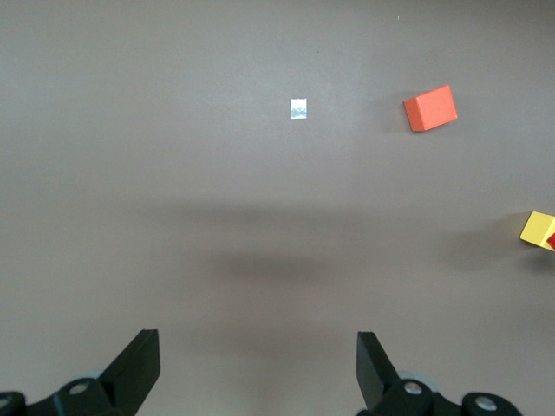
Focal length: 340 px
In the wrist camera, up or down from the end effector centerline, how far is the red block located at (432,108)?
Up 18.1cm

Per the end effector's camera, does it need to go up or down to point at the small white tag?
Up

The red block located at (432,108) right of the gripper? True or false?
True

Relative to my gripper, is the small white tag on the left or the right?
Right

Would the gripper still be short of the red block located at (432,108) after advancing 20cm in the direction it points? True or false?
True

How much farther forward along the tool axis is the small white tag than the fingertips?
37.1cm

